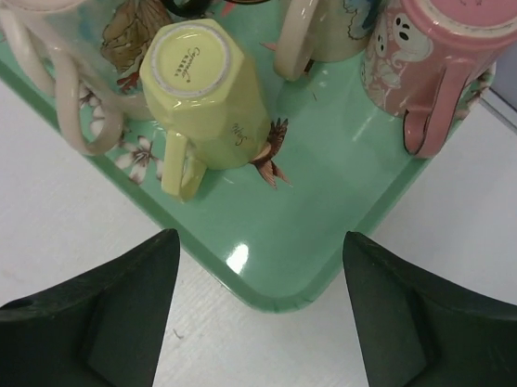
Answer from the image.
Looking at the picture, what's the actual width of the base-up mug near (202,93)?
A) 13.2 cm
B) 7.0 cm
B
